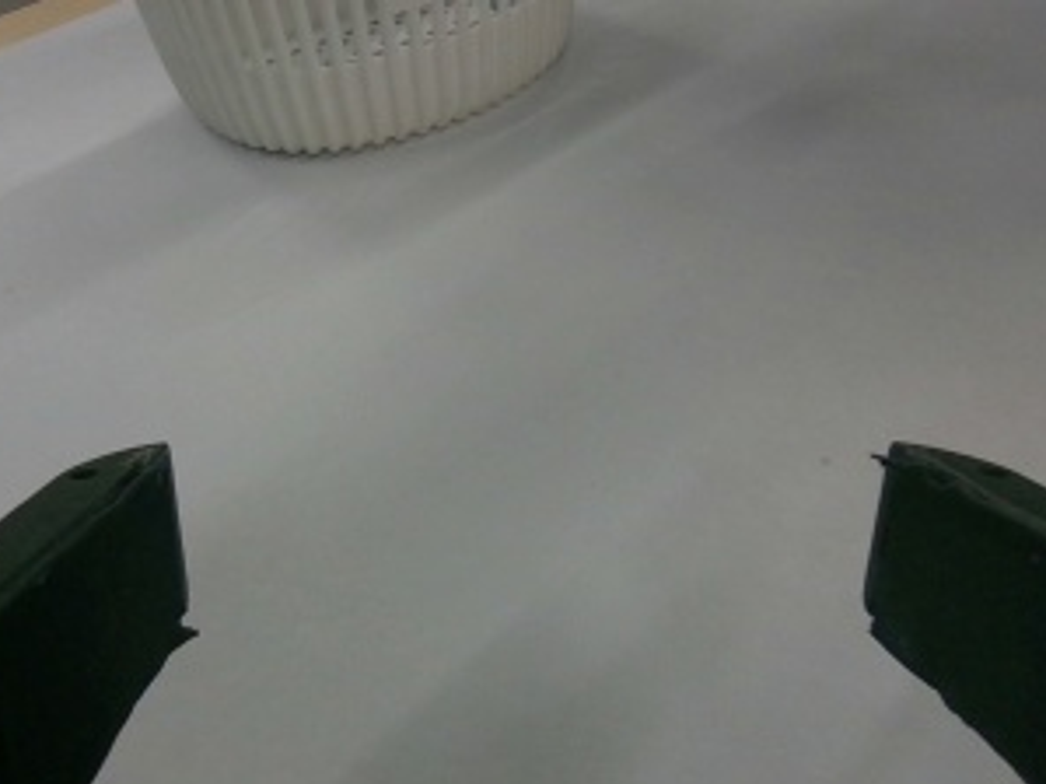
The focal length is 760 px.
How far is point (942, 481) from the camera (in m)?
0.081
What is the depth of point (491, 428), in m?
0.185
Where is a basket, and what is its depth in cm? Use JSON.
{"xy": [372, 68], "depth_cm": 23.9}
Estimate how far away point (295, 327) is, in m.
0.213
